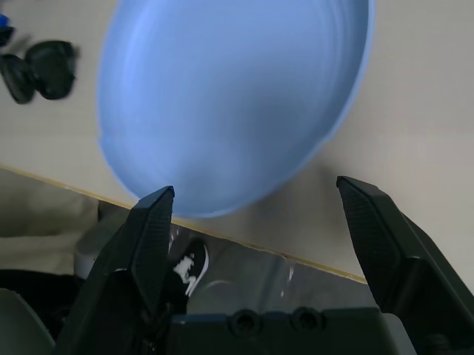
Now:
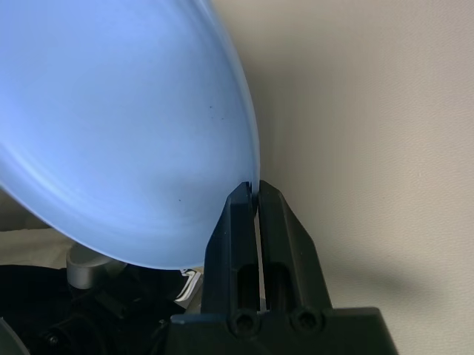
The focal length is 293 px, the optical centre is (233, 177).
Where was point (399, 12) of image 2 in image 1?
[393, 12]
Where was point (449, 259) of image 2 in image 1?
[440, 221]
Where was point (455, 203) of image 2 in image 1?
[445, 171]
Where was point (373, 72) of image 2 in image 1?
[371, 63]
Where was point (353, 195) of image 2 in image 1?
[355, 169]
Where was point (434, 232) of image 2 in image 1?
[427, 198]
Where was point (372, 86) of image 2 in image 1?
[370, 75]
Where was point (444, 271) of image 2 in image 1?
[436, 232]
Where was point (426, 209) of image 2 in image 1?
[420, 178]
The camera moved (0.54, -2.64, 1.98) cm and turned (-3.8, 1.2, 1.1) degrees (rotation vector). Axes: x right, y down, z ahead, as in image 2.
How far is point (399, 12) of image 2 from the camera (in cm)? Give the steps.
Match in image 1: (393, 12)
Lens distortion: small
Without the rotation = (393, 12) rotated by (3.8, -1.2, -1.1) degrees = (388, -16)
Parallax in y = -16 − 12 = -28 px
Pixels from centre = -16 − 177 = -193 px
Depth = (focal length × move down − pixels from centre × move ahead) ÷ parallax = (293 × (-2.64) − (-193) × 1.98) ÷ (-28) = (-773.52 − (-382.14)) ÷ (-28) = -391.38 ÷ (-28) = 14.0 cm
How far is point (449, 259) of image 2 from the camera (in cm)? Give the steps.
Match in image 1: (440, 221)
Lens distortion: small
Without the rotation = (440, 221) rotated by (3.8, -1.2, -1.1) degrees = (430, 197)
Parallax in y = 197 − 259 = -62 px
Pixels from centre = 197 − 177 = 20 px
Depth = (focal length × move down − pixels from centre × move ahead) ÷ parallax = (293 × (-2.64) − 20 × 1.98) ÷ (-62) = (-773.52 − 39.6) ÷ (-62) = -813.12 ÷ (-62) = 13.1 cm
